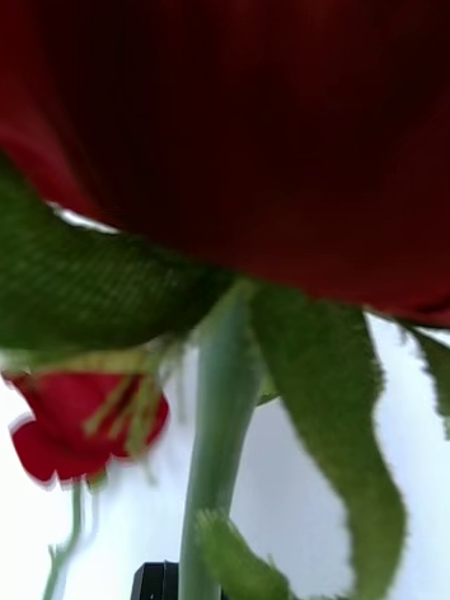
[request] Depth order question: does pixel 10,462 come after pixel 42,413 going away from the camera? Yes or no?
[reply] yes
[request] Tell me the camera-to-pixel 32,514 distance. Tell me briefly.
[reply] About 0.309 meters from the camera.
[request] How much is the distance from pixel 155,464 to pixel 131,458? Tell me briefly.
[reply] Roughly 0.015 meters in a straight line.
